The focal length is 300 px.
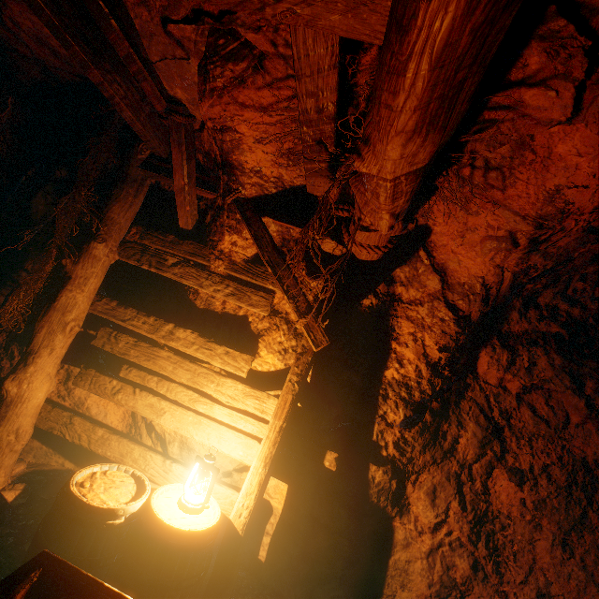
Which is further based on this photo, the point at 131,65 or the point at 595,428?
the point at 595,428

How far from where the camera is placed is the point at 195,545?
2236mm

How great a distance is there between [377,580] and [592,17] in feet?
16.2

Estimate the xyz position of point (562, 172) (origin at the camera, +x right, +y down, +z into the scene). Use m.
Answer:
(1.75, -0.84, 1.99)

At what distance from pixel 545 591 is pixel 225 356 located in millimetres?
3966

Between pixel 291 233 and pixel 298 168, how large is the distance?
2.51 ft

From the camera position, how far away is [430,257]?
3086mm

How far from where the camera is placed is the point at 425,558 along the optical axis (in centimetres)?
326

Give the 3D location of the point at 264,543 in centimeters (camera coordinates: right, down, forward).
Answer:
(-41, 285, 350)

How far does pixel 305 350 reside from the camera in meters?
2.96

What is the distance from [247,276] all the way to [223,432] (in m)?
1.70

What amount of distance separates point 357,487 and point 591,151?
3.48 meters

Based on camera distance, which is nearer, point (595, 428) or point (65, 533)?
point (65, 533)

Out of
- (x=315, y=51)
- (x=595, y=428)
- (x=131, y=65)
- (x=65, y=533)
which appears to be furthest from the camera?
(x=595, y=428)

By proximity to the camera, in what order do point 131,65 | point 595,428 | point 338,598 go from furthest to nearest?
point 338,598 > point 595,428 > point 131,65

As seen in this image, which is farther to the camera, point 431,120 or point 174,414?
point 174,414

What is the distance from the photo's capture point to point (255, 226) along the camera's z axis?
3.06 metres

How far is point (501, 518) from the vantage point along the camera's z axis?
3.15 metres

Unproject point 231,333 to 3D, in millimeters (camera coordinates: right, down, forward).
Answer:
(-797, 401, 3520)

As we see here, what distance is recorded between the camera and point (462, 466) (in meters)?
3.27

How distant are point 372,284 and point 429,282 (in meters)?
0.61

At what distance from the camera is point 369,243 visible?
259 centimetres

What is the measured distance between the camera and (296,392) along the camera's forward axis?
292 cm
